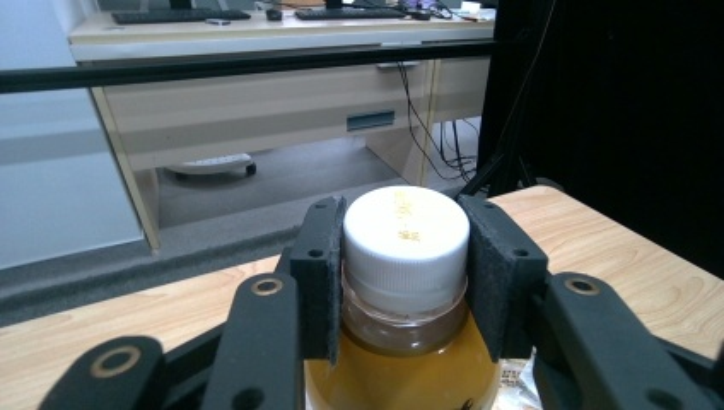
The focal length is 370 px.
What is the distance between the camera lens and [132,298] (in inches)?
15.31

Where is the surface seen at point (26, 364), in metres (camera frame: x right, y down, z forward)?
(-0.294, 0.139, 0.323)

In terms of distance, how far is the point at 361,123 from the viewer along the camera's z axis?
4.917 ft

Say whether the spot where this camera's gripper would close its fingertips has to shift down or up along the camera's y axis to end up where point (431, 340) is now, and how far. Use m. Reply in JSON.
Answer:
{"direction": "down", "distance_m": 0.021}

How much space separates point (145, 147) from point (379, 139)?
116.4cm

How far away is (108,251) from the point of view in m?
1.303

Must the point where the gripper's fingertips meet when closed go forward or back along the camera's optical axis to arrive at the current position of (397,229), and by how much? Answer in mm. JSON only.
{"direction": "back", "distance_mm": 30}

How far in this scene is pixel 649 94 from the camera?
1159 millimetres

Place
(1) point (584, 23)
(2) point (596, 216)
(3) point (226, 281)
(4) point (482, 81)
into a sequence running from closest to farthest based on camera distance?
1. (3) point (226, 281)
2. (2) point (596, 216)
3. (1) point (584, 23)
4. (4) point (482, 81)

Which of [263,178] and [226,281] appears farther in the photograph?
[263,178]

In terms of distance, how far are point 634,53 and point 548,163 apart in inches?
19.11

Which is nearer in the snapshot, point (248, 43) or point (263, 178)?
point (248, 43)

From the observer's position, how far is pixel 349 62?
1024 millimetres

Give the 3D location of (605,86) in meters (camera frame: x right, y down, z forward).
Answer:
(0.843, -0.413, 1.277)

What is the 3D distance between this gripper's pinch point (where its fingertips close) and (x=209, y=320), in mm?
319

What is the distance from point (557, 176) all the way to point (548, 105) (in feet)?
1.066

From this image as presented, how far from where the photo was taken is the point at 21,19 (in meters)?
0.916

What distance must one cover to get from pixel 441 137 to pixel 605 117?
26.09 inches

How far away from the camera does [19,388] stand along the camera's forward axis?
0.305 meters

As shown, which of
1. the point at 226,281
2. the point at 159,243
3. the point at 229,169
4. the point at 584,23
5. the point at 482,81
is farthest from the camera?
the point at 229,169

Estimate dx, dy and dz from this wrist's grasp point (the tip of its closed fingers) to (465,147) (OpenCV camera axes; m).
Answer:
(0.500, -0.293, 1.724)

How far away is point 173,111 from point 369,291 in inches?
51.64

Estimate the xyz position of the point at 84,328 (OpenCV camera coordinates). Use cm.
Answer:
(-26.9, 11.9, 35.5)

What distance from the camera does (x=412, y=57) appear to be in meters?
1.093

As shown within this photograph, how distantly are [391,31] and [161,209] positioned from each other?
3.970 ft

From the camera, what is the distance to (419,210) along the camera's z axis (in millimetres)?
90

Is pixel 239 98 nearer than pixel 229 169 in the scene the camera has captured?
Yes
